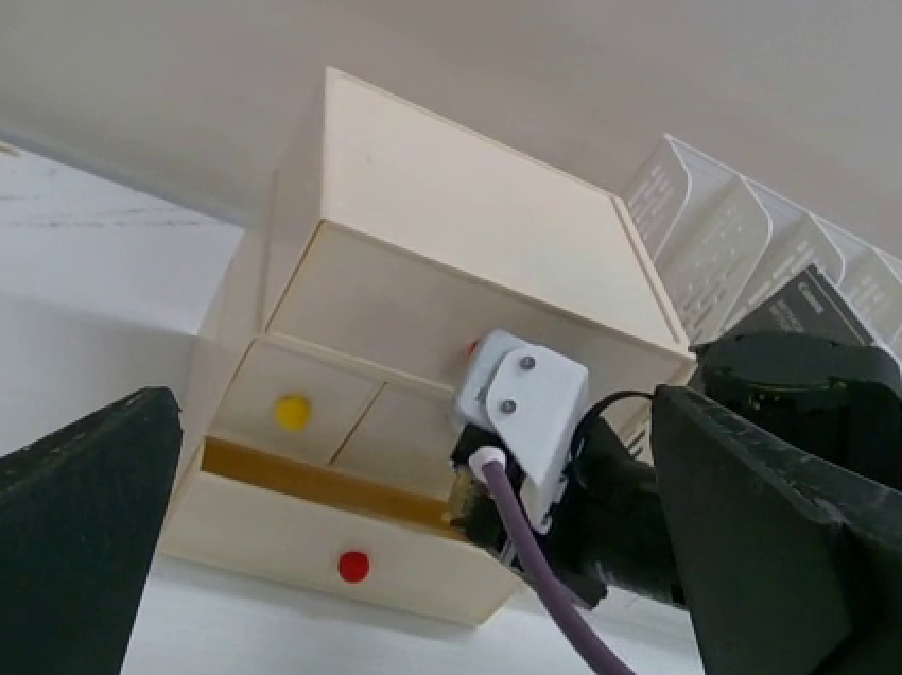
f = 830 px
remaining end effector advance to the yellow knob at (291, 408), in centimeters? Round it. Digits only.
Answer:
16
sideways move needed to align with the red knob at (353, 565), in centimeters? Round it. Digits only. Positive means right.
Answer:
-5
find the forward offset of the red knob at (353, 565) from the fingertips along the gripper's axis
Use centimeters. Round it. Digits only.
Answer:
11
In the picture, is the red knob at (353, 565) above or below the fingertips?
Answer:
below
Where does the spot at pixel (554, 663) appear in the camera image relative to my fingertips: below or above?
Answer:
below
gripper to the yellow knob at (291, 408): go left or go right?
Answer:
left
